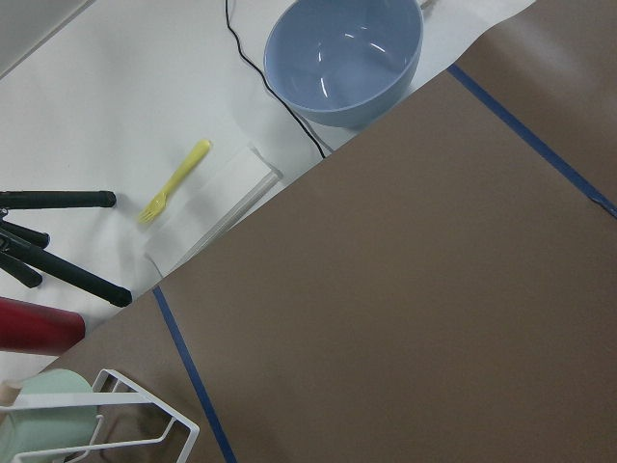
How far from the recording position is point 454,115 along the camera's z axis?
453 mm

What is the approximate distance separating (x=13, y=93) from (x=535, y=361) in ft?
3.31

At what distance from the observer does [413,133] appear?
46.1cm

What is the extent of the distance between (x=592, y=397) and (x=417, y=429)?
136mm

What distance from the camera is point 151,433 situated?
0.45 metres

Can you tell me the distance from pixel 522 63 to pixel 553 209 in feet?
0.52

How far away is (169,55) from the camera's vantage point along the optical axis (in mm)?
772

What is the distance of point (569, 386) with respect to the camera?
0.35 meters

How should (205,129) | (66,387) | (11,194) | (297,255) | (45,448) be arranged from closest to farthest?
1. (45,448)
2. (66,387)
3. (297,255)
4. (11,194)
5. (205,129)

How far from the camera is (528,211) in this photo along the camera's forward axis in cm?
40.1

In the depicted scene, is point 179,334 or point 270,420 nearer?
point 270,420

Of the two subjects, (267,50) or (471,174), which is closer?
(471,174)

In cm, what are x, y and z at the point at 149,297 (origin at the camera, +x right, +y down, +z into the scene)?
(-17.8, 7.1, 50.2)

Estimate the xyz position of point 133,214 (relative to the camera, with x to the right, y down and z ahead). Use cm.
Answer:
(-26.6, -3.0, 67.9)

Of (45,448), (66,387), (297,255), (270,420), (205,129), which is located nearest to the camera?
(45,448)

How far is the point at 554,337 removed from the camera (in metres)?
0.36

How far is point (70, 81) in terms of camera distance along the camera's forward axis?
838 millimetres

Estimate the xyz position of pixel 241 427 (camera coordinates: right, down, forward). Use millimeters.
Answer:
(-64, 182, 423)

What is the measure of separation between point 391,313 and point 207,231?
11.98 inches

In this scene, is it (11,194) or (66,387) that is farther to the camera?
(11,194)

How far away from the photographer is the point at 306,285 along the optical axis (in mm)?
447

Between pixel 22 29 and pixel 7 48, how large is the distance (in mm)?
52

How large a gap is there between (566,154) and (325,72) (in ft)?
1.07
